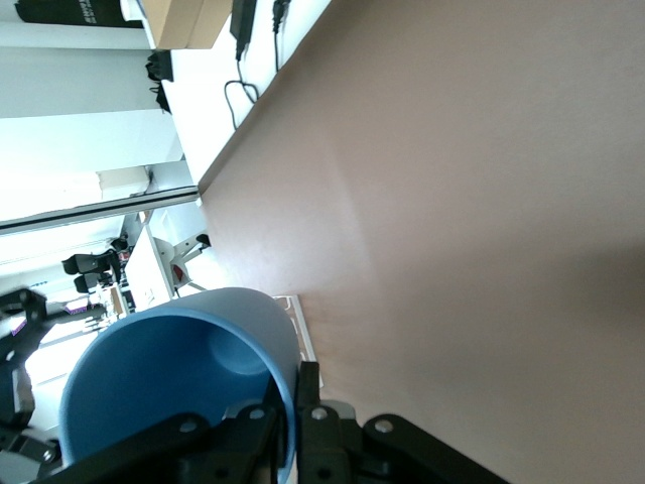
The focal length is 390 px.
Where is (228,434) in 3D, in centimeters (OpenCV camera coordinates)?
(-2.8, 5.4, 11.0)

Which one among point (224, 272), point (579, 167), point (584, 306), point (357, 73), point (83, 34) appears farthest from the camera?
point (83, 34)

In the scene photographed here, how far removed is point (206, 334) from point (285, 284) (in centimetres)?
73.0

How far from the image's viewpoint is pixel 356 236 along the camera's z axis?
67.4 cm

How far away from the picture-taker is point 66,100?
2.285 metres

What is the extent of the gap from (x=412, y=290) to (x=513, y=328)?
0.525 ft

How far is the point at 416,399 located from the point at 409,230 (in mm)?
292

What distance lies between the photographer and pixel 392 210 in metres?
0.588

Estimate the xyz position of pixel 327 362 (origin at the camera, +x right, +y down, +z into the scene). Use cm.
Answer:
(0.4, 26.5, 86.9)

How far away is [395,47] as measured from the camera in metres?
0.510

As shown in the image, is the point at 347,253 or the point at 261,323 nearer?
the point at 261,323

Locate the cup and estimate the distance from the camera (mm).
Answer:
[171, 374], 186 mm

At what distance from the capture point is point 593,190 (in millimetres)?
365

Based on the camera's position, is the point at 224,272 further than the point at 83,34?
No

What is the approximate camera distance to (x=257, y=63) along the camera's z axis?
0.797m

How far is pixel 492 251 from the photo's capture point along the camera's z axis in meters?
0.467

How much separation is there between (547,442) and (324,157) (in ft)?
1.732

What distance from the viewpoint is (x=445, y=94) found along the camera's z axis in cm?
46.7
